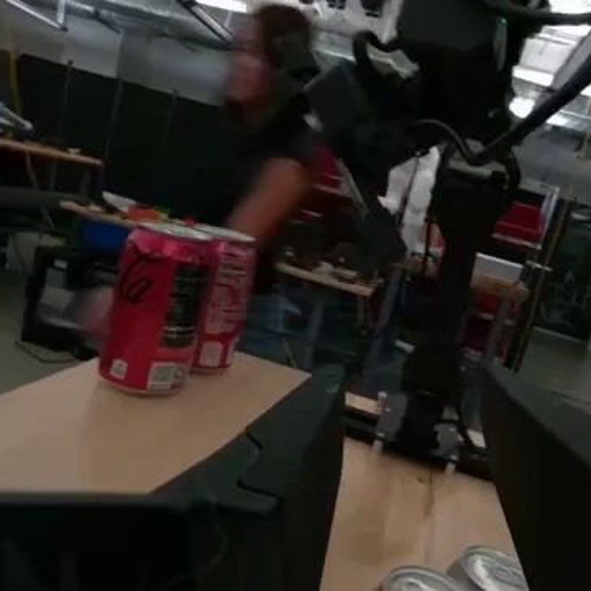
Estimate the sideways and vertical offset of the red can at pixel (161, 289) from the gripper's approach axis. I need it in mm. 159 mm to the left / 67 mm down
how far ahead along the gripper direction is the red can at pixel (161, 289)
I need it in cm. 26.2 cm
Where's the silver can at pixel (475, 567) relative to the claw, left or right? right
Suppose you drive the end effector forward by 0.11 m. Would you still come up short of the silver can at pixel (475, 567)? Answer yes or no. yes
